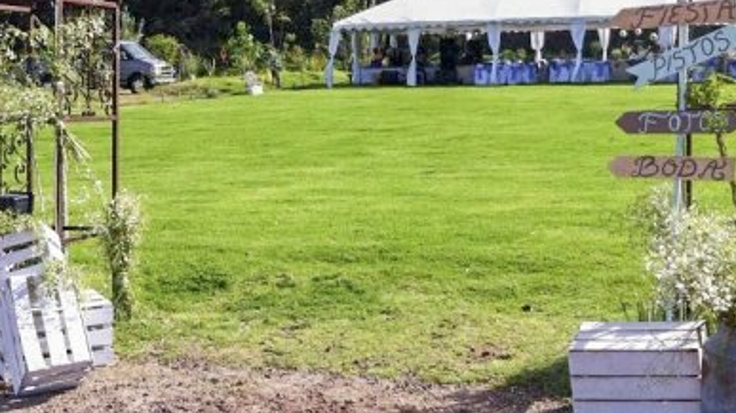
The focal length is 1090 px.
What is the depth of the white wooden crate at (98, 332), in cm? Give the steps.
Edge pixels: (93, 289), (104, 366)
Physical size ≈ 38.3 cm
Size in the image = √((104 - 93)² + (366 - 289)²) = 78 px
Depth = focal length · physical size / size in the image = 1090 · 38.3 / 78 = 535.2 cm
